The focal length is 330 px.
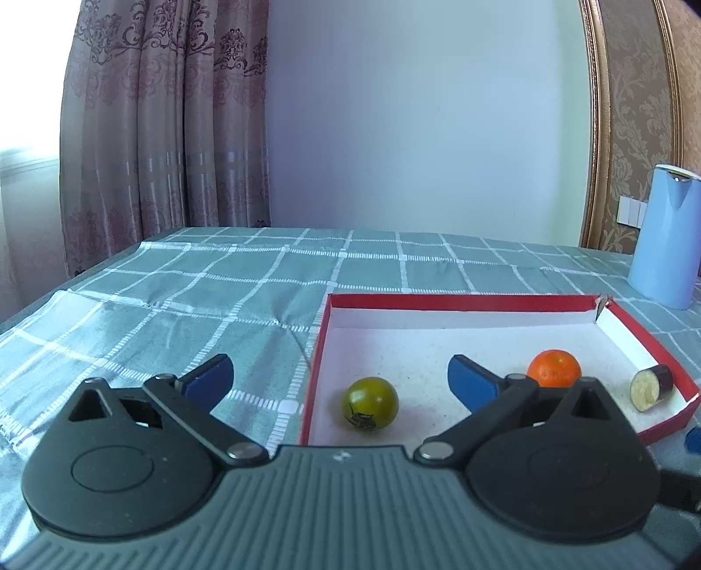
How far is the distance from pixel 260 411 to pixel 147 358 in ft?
0.40

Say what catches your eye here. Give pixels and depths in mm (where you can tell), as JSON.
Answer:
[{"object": "green checked tablecloth", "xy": [219, 281], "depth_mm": 404}, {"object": "green tomato", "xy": [370, 404], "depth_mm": 179}, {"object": "blue jug", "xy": [666, 237]}, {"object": "red tray", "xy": [460, 301], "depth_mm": 299}]

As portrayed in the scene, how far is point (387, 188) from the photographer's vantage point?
3.808 ft

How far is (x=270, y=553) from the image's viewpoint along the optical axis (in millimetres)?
35

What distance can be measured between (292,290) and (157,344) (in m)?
0.17

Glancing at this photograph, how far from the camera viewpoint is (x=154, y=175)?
765 millimetres

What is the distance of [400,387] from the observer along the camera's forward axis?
22.8cm

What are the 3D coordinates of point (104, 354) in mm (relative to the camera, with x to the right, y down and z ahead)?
(-221, 71, 240)

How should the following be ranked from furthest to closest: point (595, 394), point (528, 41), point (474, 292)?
point (528, 41) → point (474, 292) → point (595, 394)

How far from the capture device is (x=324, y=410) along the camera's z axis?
0.20 metres

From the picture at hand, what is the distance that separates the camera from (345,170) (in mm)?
1193

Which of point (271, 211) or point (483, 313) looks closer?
point (483, 313)

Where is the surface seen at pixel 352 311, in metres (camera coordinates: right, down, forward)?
(0.009, 0.031, 0.301)

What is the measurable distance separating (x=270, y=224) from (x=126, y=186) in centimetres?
71.5

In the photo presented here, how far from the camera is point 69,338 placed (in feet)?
0.82

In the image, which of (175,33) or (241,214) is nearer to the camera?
(175,33)

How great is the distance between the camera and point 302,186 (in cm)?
127.9

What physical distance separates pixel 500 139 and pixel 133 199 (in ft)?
3.80
